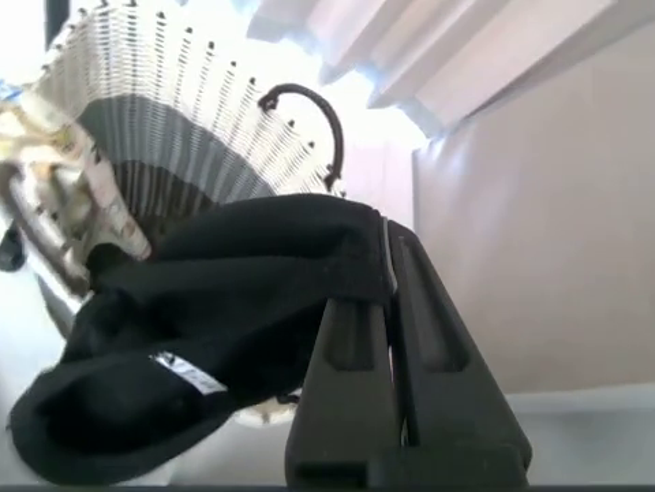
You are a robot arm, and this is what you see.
true distance the surface at x=564, y=99 to the surface at x=639, y=252 - 17.0 inches
depth reading for the surface at x=613, y=47 - 38.0 inches
distance between the surface at x=48, y=66 and the surface at x=613, y=47 - 43.3 inches
more distant: the surface at x=639, y=252 or the surface at x=564, y=99 - the surface at x=564, y=99
true distance the surface at x=478, y=237 to the surface at x=176, y=89 - 31.9 inches
